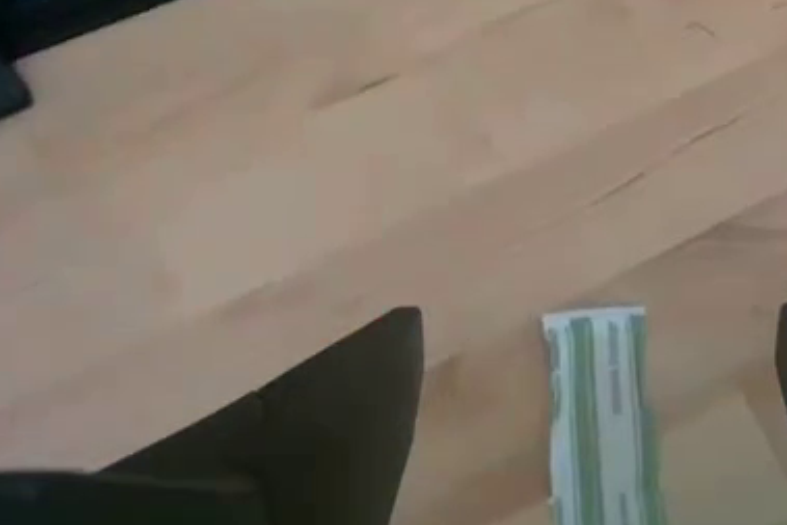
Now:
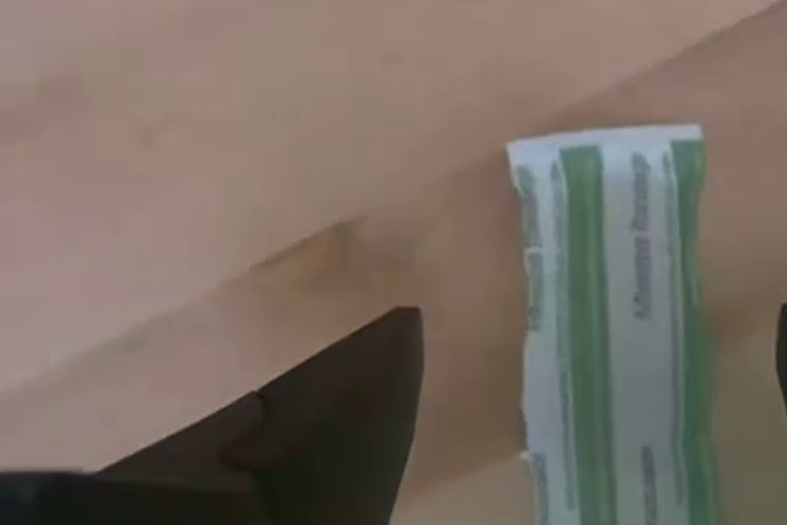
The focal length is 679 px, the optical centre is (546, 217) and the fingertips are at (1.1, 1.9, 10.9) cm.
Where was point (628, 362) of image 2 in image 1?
[609, 439]
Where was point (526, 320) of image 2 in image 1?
[552, 413]
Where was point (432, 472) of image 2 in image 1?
[485, 515]
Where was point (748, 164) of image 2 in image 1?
[672, 329]
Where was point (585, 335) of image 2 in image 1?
[584, 425]
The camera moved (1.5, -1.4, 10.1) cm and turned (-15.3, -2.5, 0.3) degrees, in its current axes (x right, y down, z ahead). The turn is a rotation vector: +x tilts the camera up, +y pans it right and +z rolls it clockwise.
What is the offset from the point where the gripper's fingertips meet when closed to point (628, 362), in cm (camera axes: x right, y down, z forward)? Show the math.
In image 1: (609, 439)
Lens distortion: small
Corrected for the turn = (609, 439) rotated by (15.3, 2.5, -0.3) degrees = (636, 250)
Disparity in y = 250 − 362 = -112 px
Pixels from centre = 250 − 217 = 33 px
Depth = (focal length × move down − pixels from centre × move ahead) / disparity = (679 × (-1.4) − 33 × 10.1) / (-112) = (-950.6 − 333.3) / (-112) = -1283.9 / (-112) = 11.5 cm
Right of the camera = (x − centre x) × depth / focal length = (628 − 546) × 11.5 / 679 = 1.4 cm
Down from the camera = (y − centre y) × depth / focal length = (362 − 217) × 11.5 / 679 = 2.5 cm
Offset = (right, down, depth) − fingertips = (1.4, 2.5, 11.5) − (1.1, 1.9, 10.9) = (0.3, 0.6, 0.6) cm
Between the fingers? yes
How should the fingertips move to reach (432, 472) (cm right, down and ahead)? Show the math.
In image 1: (485, 515)
Lens distortion: small
Corrected for the turn = (485, 515) rotated by (15.3, 2.5, -0.3) degrees = (519, 317)
Disparity in y = 317 − 472 = -155 px
Pixels from centre = 317 − 217 = 100 px
Depth = (focal length × move down − pixels from centre × move ahead) / disparity = (679 × (-1.4) − 100 × 10.1) / (-155) = (-950.6 − 1010) / (-155) = -1960.6 / (-155) = 12.6 cm
Right of the camera = (x − centre x) × depth / focal length = (432 − 546) × 12.6 / 679 = -2.1 cm
Down from the camera = (y − centre y) × depth / focal length = (472 − 217) × 12.6 / 679 = 4.7 cm
Offset = (right, down, depth) − fingertips = (-2.1, 4.7, 12.6) − (1.1, 1.9, 10.9) = (-3.2, 2.8, 1.7) cm
Between the fingers? no
